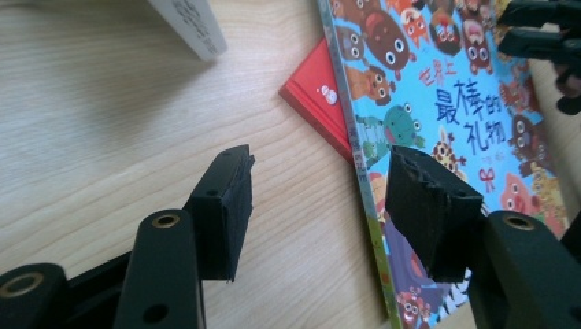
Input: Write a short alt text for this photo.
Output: Black gripper fingers over a wooden surface with a colorful illustrated children's book.
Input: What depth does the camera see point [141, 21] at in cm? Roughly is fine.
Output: 15 centimeters
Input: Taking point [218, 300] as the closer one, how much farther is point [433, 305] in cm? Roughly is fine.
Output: 5 centimeters
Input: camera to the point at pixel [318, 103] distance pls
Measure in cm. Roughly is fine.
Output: 19 centimeters
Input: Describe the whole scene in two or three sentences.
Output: A black gripper reaches over a light wood-grain surface, with its right finger over a blue book covered in cartoon animals and Chinese text. A red object is partly hidden by the book, and part of a white object shows at the top. Another black mechanical part is visible in the upper right corner.
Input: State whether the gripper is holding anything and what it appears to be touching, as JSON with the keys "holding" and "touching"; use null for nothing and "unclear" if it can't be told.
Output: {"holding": null, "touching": "unclear"}
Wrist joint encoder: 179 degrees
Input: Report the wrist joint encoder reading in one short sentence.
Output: The wrist joint encoder reads 179 degrees.
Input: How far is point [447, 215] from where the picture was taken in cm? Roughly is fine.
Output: 7 centimeters
